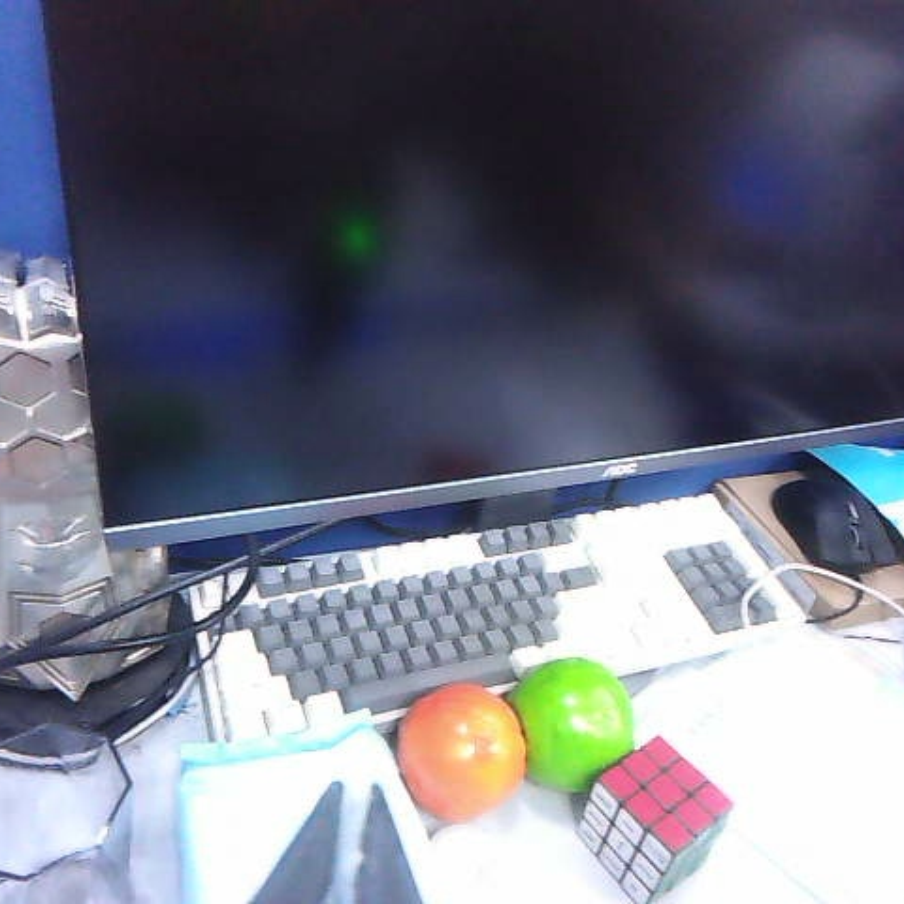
Operator: Camera distance of the keyboard? Reply in plain English.
Robot: The keyboard is at a depth of 0.601 meters.
Operator: Camera distance of the smaller green apple? Reply in plain English.
Robot: The smaller green apple is at a depth of 0.503 meters.
Operator: Camera distance of the orange fruit? Reply in plain English.
Robot: The orange fruit is at a depth of 0.480 meters.
Operator: Camera distance of the monitor? Reply in plain English.
Robot: The monitor is at a depth of 0.414 meters.
Operator: Would you mind estimating how wide the smaller green apple is? Reply in plain English.
Robot: The physical width of the smaller green apple comes out to 0.066 meters.
